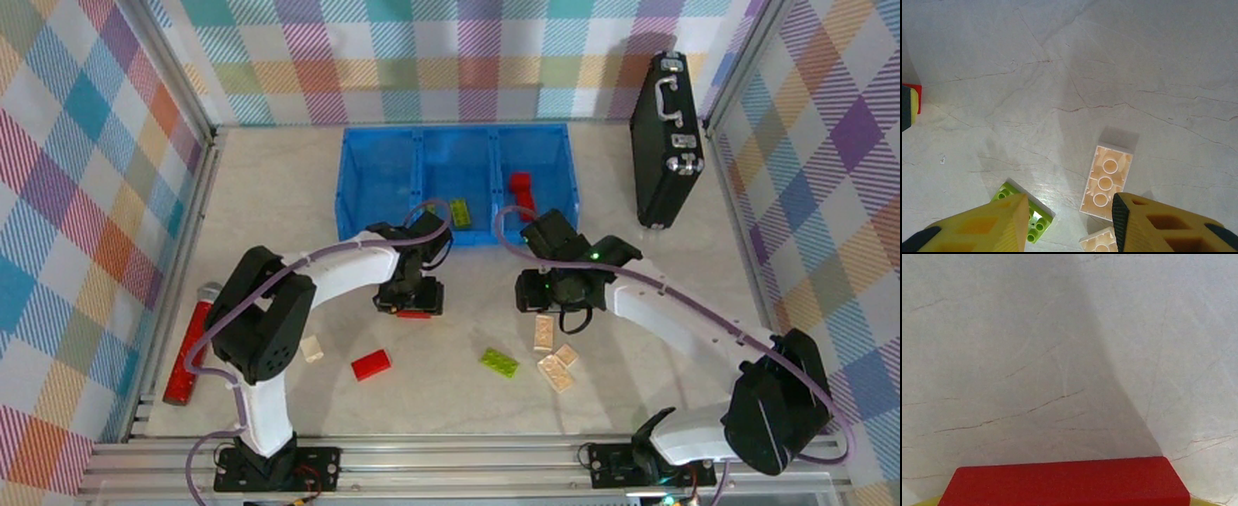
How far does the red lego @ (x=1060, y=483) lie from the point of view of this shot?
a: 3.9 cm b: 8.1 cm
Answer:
b
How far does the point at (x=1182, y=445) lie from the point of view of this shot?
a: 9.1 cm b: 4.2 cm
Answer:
a
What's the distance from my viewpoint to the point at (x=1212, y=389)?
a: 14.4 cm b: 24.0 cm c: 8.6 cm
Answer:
c
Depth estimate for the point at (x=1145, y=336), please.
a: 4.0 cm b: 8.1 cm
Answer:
b
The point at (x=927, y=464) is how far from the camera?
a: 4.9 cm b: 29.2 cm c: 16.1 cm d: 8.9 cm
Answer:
d
